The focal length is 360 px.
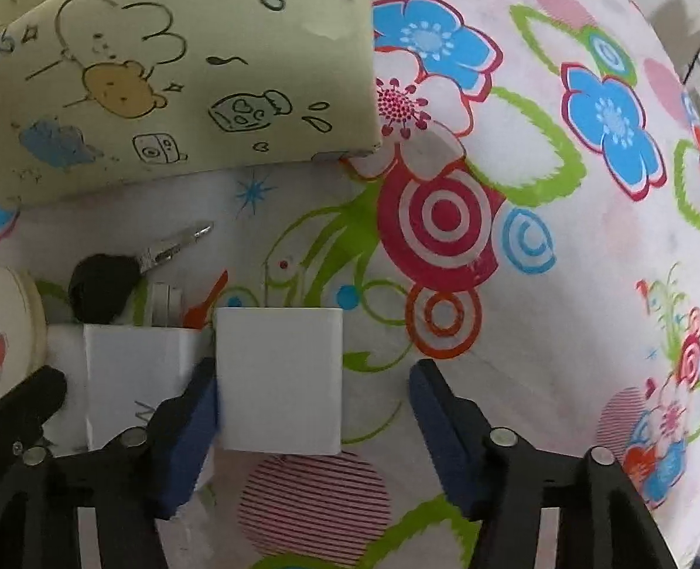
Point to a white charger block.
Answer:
[279, 379]

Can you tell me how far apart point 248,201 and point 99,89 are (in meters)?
0.075

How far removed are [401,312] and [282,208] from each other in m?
0.060

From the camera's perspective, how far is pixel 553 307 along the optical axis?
0.132m

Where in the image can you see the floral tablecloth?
(556,254)

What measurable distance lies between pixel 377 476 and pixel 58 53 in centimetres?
16.5

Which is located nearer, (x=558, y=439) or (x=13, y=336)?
(x=13, y=336)

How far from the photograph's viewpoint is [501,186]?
13.9 cm

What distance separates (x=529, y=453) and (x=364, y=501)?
0.076 metres

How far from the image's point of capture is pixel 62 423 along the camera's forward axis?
0.104m

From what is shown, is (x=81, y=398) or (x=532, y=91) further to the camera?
(x=532, y=91)

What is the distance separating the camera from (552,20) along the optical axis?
158mm

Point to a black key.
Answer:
[109, 283]

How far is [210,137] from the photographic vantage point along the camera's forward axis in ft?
0.332

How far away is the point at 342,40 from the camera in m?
0.068

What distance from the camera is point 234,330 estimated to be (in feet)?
0.354

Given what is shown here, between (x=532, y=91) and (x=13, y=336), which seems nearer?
(x=13, y=336)

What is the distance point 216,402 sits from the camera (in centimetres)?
10.3

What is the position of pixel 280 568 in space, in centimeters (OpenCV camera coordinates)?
(-2.6, 11.9, 11.5)

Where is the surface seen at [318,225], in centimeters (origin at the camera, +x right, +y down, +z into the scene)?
(-1.2, -2.2, 13.5)
